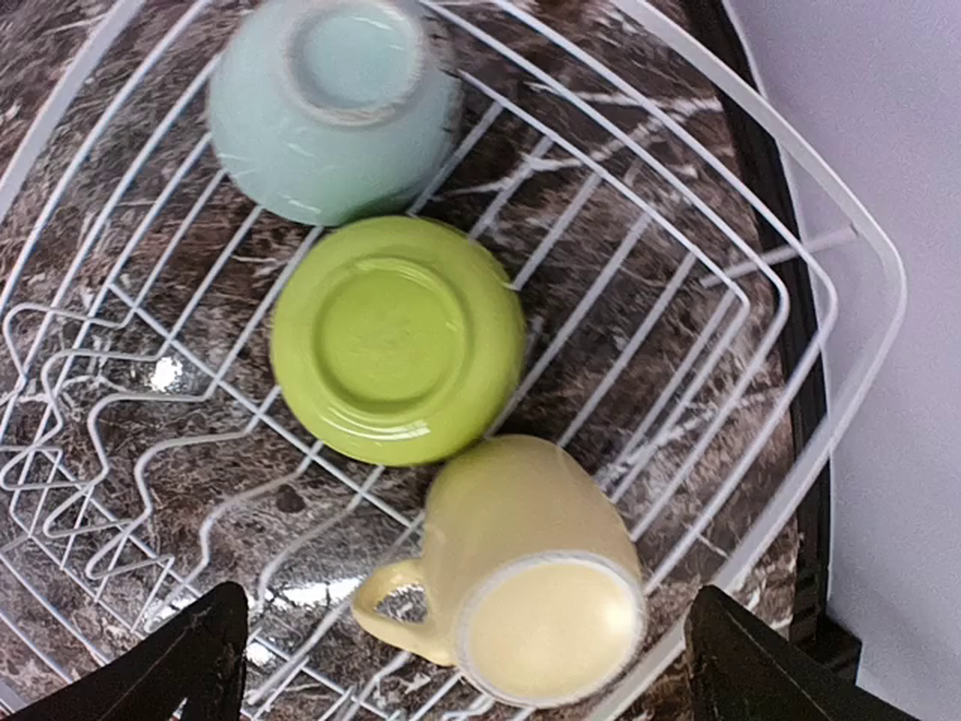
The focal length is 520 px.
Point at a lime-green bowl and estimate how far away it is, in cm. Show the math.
Position in the image: (398, 338)
Opposite edges: (294, 272), (500, 409)
Size in pixels = sqrt((500 - 294)^2 + (409 - 272)^2) = 247 px
True size: about 9.3 cm
Distance = focal length * true size / size in pixels = 520 * 9.3 / 247 = 19.6 cm
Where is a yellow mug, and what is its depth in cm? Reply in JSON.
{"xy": [526, 571], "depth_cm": 13.0}
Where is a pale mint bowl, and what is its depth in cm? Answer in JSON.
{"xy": [335, 93], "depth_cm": 15.7}
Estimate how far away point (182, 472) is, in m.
0.25
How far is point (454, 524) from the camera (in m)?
0.17
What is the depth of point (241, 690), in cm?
8.5
